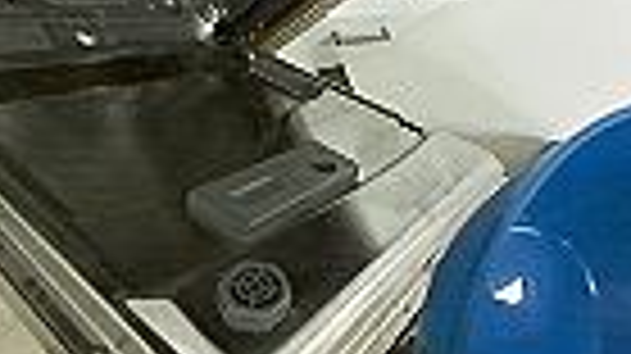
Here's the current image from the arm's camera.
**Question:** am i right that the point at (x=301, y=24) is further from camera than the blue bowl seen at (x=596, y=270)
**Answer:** Yes

